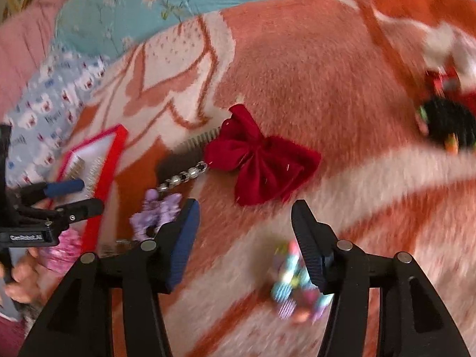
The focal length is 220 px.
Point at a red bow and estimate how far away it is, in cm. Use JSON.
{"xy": [274, 166], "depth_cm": 18.4}
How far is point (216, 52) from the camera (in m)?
0.386
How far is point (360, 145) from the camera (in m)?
0.167
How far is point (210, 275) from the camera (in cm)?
15.8
